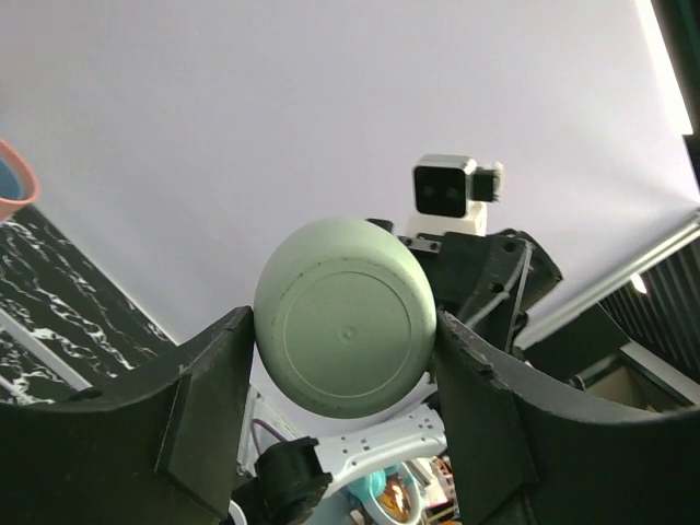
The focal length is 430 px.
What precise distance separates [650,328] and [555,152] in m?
4.336

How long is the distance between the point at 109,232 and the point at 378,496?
71.5 centimetres

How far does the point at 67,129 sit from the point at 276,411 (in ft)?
2.021

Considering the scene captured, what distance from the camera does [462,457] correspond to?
11.1 centimetres

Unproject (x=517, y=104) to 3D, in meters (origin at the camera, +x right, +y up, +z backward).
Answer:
(0.280, 0.274, -0.714)

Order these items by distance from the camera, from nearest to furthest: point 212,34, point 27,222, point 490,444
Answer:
point 490,444
point 27,222
point 212,34

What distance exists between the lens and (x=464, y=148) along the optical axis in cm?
73.1

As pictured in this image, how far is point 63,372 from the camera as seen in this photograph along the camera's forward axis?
33.0 cm

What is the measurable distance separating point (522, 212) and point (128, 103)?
2.256 feet

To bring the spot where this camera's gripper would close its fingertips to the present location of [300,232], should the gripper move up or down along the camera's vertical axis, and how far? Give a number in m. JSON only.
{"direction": "up", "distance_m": 0.030}

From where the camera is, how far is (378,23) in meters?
0.648

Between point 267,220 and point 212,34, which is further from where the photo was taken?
point 267,220

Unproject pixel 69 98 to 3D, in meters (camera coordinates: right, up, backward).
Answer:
(-0.424, 0.252, -0.634)

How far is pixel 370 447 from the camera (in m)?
0.546

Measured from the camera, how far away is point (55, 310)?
1.692 ft

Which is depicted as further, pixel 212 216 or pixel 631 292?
pixel 631 292

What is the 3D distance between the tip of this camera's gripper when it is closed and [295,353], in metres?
0.029

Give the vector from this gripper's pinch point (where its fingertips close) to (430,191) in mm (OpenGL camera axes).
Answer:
(60, 75, -168)

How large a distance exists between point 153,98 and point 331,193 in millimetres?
311

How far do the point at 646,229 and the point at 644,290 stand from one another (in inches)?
149.60

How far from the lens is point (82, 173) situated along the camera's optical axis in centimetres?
67.0

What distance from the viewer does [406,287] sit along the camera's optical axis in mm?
123

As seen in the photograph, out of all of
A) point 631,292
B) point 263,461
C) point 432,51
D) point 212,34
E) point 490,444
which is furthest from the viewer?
point 631,292

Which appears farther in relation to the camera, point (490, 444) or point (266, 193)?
point (266, 193)

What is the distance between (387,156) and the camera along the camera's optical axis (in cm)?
72.1

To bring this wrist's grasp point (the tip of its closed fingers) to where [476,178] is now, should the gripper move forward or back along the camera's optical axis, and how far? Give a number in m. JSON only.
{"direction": "forward", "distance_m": 0.156}

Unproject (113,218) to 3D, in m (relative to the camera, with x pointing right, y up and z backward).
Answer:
(-0.393, 0.080, -0.699)
